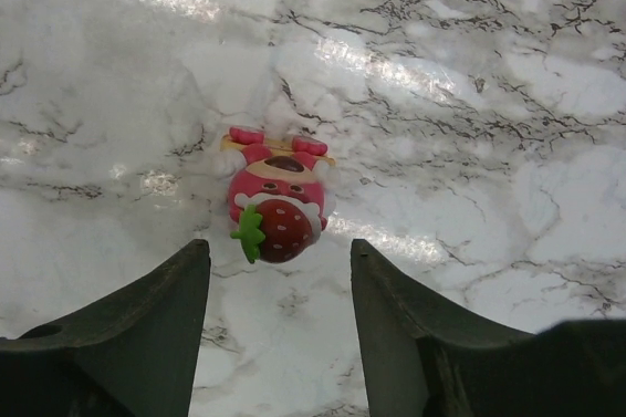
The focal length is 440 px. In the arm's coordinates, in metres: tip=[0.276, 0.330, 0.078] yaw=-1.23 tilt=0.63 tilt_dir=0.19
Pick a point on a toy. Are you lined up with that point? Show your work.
Toy: pixel (280, 201)
Going straight down, the gripper lands at: (279, 251)
Offset right in the image ≈ 0.000 m
Offset up in the image ≈ 0.018 m
Image right, in the arm's axes = (cos(yaw), sin(yaw)) = (cos(-1.23), sin(-1.23)) = (0.334, -0.942)
Image up, in the arm's axes = (-sin(yaw), cos(yaw)) = (0.942, 0.334)
Move = offset right × image right + offset up × image up = 0.000 × (0.334, -0.942) + 0.018 × (0.942, 0.334) = (0.017, 0.006) m
New position = tip + move = (0.276, 0.330) + (0.017, 0.006) = (0.293, 0.336) m
Distance to move = √(0.017² + 0.006²) = 0.018 m
Lined up (within 0.02 m)? 0.018 < 0.02, so yes
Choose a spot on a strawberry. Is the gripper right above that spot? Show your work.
Strawberry: pixel (275, 232)
Going straight down, the gripper lands at: (279, 251)
Offset right in the image ≈ -0.002 m
Offset up in the image ≈ 0.010 m
Image right, in the arm's axes = (cos(yaw), sin(yaw)) = (cos(-1.23), sin(-1.23)) = (0.334, -0.942)
Image up, in the arm's axes = (-sin(yaw), cos(yaw)) = (0.942, 0.334)
Move = offset right × image right + offset up × image up = -0.002 × (0.334, -0.942) + 0.010 × (0.942, 0.334) = (0.009, 0.005) m
New position = tip + move = (0.276, 0.330) + (0.009, 0.005) = (0.285, 0.335) m
Distance to move = √(0.009² + 0.005²) = 0.010 m
Lined up (within 0.02 m)? 0.010 < 0.02, so yes
